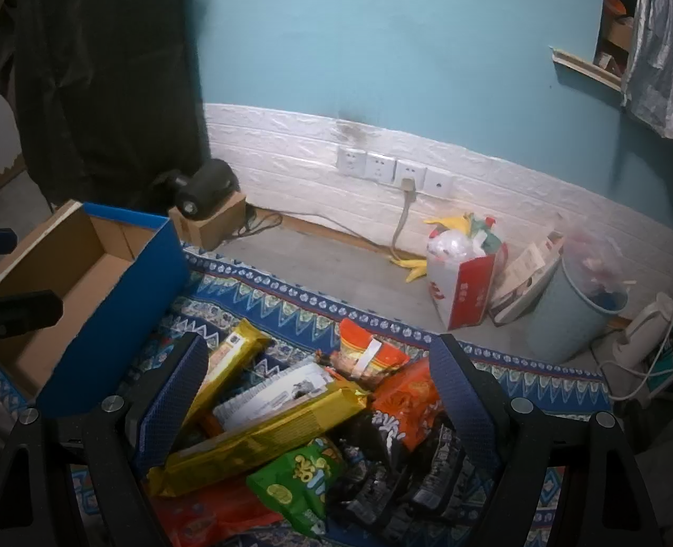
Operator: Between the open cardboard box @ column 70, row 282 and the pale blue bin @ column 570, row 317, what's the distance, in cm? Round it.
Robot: 107 centimeters
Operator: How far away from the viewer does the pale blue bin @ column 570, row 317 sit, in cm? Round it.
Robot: 66 centimeters
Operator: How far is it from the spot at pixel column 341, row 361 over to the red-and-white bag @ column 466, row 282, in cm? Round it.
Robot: 51 centimeters
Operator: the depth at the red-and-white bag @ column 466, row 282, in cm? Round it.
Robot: 73 centimeters
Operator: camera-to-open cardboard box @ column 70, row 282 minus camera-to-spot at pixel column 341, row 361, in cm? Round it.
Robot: 10 centimeters
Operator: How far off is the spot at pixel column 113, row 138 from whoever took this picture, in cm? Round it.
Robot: 68 centimeters
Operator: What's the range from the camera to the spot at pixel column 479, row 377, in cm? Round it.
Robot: 9 centimeters
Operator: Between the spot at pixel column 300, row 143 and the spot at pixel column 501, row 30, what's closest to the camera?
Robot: The spot at pixel column 501, row 30
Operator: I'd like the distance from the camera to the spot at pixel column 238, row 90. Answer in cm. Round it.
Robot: 86 centimeters
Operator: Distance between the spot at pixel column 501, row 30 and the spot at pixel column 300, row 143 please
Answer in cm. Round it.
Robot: 65 centimeters
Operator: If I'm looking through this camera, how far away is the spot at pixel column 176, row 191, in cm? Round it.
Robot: 94 centimeters
